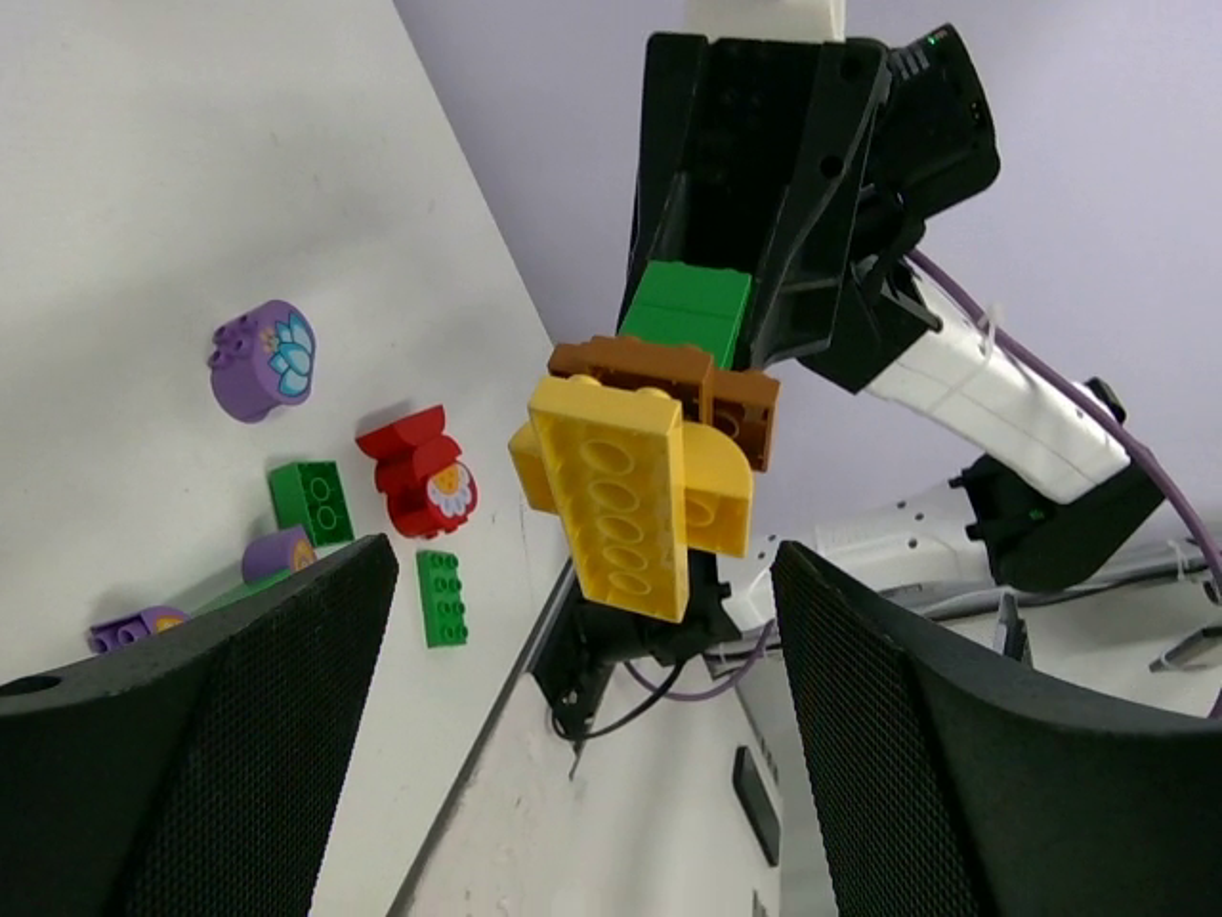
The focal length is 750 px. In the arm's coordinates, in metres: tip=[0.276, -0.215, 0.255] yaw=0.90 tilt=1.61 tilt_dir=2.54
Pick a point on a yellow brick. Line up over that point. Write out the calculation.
Yellow brick: pixel (608, 440)
Spot straight below the gripper: left of the image
Error right in the image ≈ -0.001 m
Error up in the image ≈ 0.026 m
Image right, in the arm's axes = (cos(yaw), sin(yaw)) = (cos(0.90), sin(0.90)) = (0.622, 0.783)
Image up, in the arm's axes = (-sin(yaw), cos(yaw)) = (-0.783, 0.622)
Move = error right · image right + error up · image up = -0.001 · (0.622, 0.783) + 0.026 · (-0.783, 0.622) = (-0.021, 0.015) m
New position = tip + move = (0.276, -0.215) + (-0.021, 0.015) = (0.255, -0.200) m
Distance to move = √((-0.021)² + 0.015²) = 0.026 m
Lined up already (within 0.02 m)? 0.026 ≥ 0.02, so no
